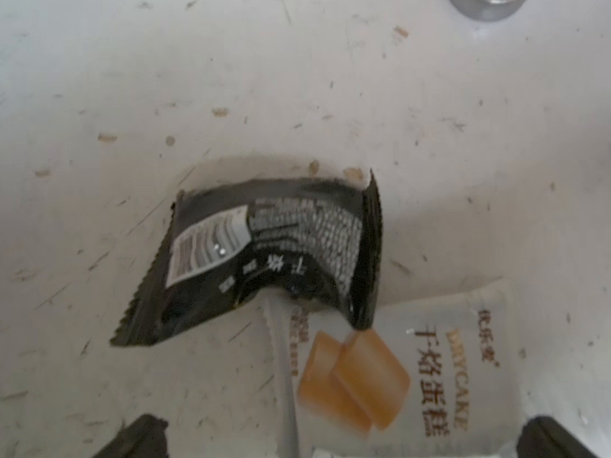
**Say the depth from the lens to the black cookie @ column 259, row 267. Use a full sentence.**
From the lens, the black cookie @ column 259, row 267 is about 4.4 in away.

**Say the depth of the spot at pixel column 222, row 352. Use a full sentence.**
From the lens, the spot at pixel column 222, row 352 is about 5.2 in away.

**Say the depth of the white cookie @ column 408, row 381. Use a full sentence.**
From the lens, the white cookie @ column 408, row 381 is about 4.3 in away.

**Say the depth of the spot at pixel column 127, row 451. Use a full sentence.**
From the lens, the spot at pixel column 127, row 451 is about 3.4 in away.

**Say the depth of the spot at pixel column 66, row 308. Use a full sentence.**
From the lens, the spot at pixel column 66, row 308 is about 5.5 in away.

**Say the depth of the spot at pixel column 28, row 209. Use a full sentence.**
From the lens, the spot at pixel column 28, row 209 is about 5.7 in away.

